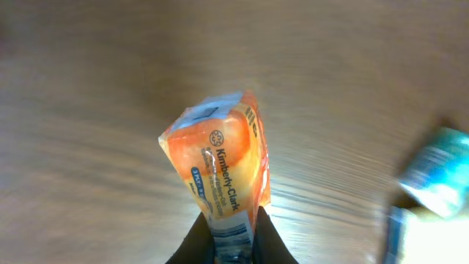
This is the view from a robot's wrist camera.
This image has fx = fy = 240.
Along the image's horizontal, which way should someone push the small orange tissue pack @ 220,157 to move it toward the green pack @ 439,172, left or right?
right
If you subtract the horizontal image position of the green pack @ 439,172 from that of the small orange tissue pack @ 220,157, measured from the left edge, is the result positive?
no
